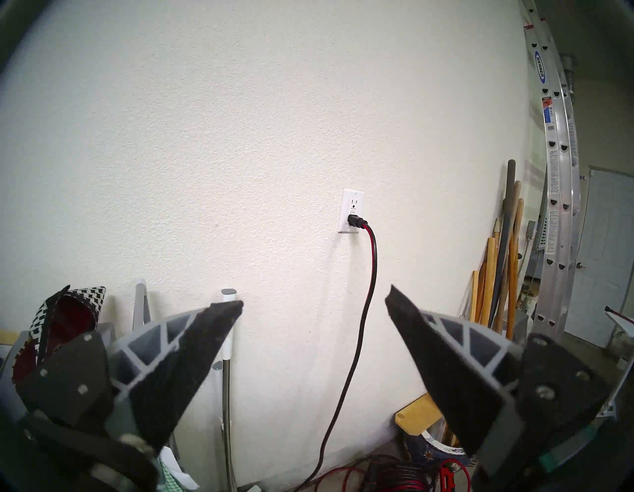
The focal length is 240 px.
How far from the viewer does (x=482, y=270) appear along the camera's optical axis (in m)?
1.081

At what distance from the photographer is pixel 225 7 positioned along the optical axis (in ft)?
1.239

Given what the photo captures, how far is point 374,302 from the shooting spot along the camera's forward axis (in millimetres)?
757

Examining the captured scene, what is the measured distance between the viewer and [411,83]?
63.4cm

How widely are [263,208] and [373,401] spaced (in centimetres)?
88.8

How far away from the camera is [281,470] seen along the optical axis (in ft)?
2.472

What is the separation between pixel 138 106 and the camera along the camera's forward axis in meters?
0.362

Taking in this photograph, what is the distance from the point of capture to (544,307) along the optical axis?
1.076 meters

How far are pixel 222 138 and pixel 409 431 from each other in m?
1.268

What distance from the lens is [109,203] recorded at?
1.229 feet

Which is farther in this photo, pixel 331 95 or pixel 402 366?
pixel 402 366

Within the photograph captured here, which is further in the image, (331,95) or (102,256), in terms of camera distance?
(331,95)

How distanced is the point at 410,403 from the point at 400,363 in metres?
0.373

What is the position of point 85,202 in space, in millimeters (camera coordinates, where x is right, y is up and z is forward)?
(-395, 66, 354)

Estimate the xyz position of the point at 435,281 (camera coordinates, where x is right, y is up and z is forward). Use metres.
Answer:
(0.474, -0.157, 0.907)

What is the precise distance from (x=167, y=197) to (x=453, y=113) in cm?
88.4

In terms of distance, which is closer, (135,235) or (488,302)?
(135,235)
